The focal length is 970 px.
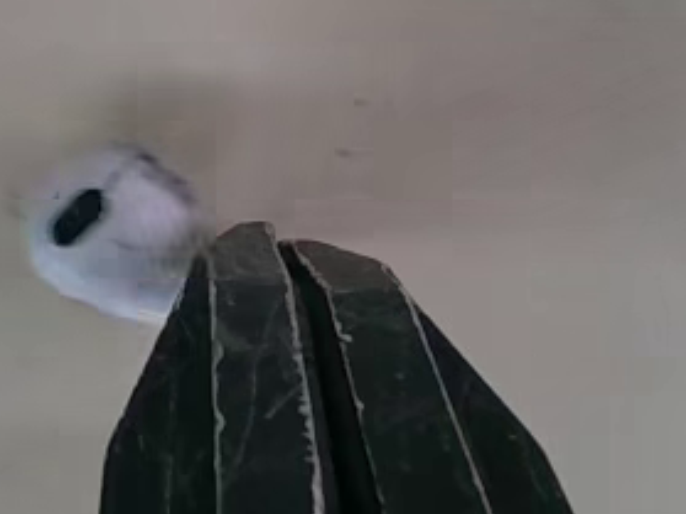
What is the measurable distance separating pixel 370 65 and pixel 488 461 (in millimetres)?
51

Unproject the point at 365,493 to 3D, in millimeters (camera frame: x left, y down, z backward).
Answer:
(-1, 15, -64)

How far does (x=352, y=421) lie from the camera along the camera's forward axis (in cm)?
6.9

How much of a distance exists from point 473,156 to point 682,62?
0.026 meters

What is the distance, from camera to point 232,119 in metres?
0.104

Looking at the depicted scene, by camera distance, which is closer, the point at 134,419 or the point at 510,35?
the point at 134,419

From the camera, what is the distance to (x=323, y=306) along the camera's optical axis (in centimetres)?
8.0

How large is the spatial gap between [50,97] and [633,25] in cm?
6.5

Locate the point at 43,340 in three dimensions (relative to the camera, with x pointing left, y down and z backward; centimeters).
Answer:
(3.5, 1.0, -11.0)

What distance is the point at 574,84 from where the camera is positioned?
0.361 feet

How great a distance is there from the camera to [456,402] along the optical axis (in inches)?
2.84

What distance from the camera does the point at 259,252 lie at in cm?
9.1

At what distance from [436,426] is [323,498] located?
0.010 metres

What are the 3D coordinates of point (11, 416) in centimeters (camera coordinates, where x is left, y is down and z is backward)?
(4.0, 1.9, -11.4)

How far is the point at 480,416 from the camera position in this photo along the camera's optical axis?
0.072 m

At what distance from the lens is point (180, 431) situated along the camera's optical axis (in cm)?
6.7

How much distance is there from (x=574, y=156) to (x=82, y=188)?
0.182 ft

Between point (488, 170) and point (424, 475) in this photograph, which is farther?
point (488, 170)

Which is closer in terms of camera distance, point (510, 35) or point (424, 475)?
point (424, 475)

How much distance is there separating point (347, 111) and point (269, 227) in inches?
0.67

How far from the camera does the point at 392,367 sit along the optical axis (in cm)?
7.3
